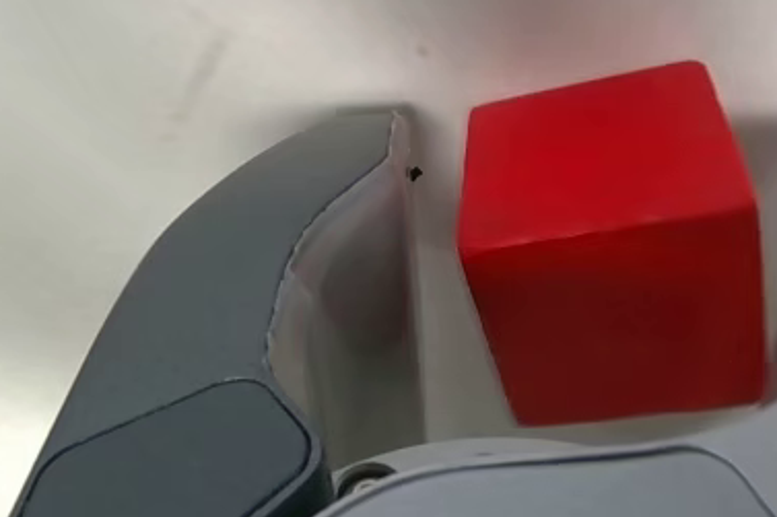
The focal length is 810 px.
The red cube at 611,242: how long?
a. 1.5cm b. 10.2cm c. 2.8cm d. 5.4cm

d.

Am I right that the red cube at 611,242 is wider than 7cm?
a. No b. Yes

a.

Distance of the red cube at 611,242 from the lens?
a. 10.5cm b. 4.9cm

a.

